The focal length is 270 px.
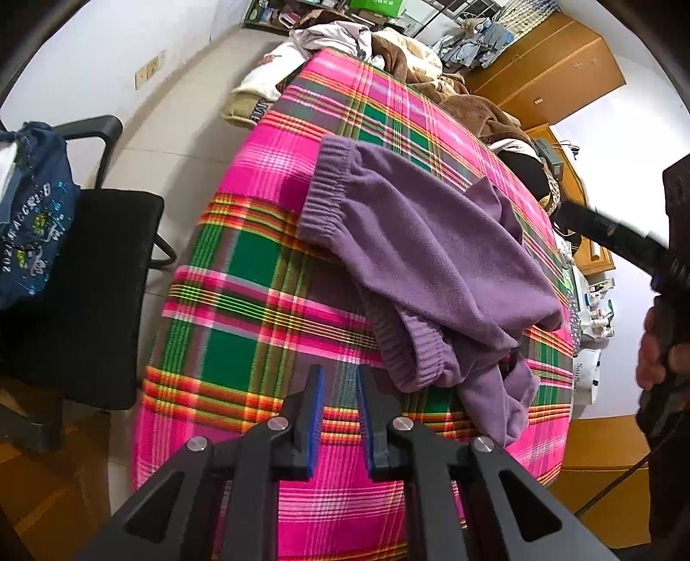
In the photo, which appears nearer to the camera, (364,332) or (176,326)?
(176,326)

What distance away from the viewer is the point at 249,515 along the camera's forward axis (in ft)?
0.141

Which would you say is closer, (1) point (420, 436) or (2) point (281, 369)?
(1) point (420, 436)

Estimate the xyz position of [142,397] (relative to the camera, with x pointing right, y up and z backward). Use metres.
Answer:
(-0.136, -0.065, -0.135)

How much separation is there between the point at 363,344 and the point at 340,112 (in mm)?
284

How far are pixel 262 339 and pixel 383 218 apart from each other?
12.8 cm

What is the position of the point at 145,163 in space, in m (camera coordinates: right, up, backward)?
(-0.807, 0.574, -0.751)

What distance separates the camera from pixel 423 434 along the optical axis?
7.3cm

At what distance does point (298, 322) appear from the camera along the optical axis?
0.195m

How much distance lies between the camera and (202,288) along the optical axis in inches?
6.62

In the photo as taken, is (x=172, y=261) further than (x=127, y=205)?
Yes

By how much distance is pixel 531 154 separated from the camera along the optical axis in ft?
2.713

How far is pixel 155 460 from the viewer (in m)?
0.123

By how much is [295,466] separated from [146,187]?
1.125m

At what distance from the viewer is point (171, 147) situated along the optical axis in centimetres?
81.3

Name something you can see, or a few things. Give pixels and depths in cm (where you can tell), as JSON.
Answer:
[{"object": "purple knit sweater", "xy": [431, 259], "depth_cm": 19.1}, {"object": "black chair", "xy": [86, 281]}, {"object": "dark blue bag", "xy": [30, 225]}, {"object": "wooden wardrobe", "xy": [552, 65]}]

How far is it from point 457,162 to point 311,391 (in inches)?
17.39

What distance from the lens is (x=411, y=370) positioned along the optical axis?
202mm
